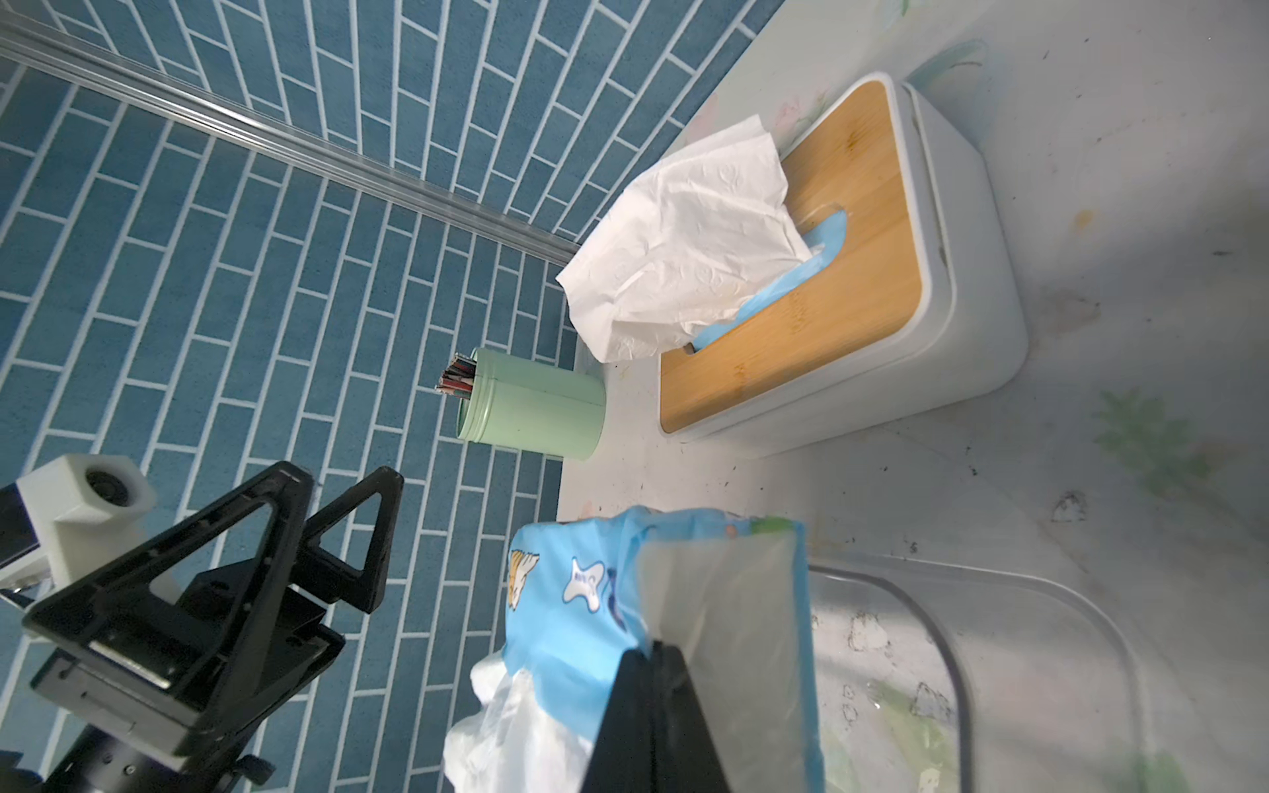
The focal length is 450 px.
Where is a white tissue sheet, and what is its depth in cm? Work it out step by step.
Location: (694, 240)
Opposite edges: (569, 309), (787, 189)
Span in pixels = √((787 - 569)² + (309 - 189)²) = 249 px
Real span ≈ 12.2 cm
Distance = focal length · real span / span in pixels = 450 · 12.2 / 249 = 22.0 cm
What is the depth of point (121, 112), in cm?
53.9
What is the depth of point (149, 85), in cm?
53.8
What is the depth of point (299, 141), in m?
0.61
